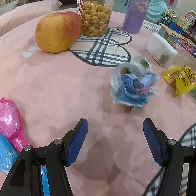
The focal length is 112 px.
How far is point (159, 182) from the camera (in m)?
0.099
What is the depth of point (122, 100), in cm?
13.5
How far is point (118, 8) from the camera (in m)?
1.539
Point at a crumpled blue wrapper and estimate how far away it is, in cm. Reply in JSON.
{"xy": [134, 85], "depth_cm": 14.0}
